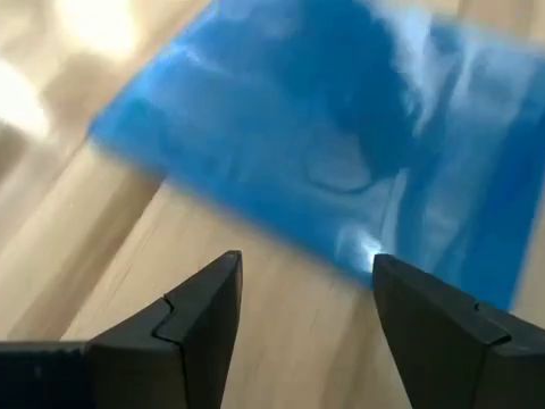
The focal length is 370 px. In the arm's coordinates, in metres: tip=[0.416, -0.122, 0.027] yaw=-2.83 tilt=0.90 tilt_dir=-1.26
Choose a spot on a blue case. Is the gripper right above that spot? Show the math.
Blue case: at (349, 115)
Going straight down, the gripper lands at: (312, 292)
Gap right in the picture ≈ 0.019 m
Gap up in the picture ≈ 0.078 m
Picture right, in the arm's axes = (cos(yaw), sin(yaw)) = (cos(-2.83), sin(-2.83)) = (-0.952, -0.307)
Picture up, in the arm's axes = (-sin(yaw), cos(yaw)) = (0.307, -0.952)
Move = gap right * picture right + gap up * picture up = 0.019 * (-0.952, -0.307) + 0.078 * (0.307, -0.952) = (0.006, -0.080) m
Target = tip + move = (0.416, -0.122) + (0.006, -0.080) = (0.422, -0.202) m
Length of the move = sqrt(0.006^2 + (-0.080)^2) = 0.080 m
Lined up (within 0.02 m)? 0.080 >= 0.02, so no
